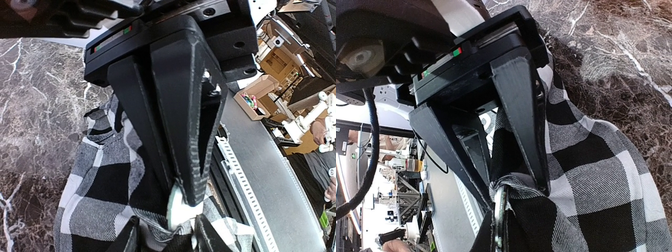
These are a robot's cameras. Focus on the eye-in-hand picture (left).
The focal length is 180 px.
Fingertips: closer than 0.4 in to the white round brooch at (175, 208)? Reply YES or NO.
NO.
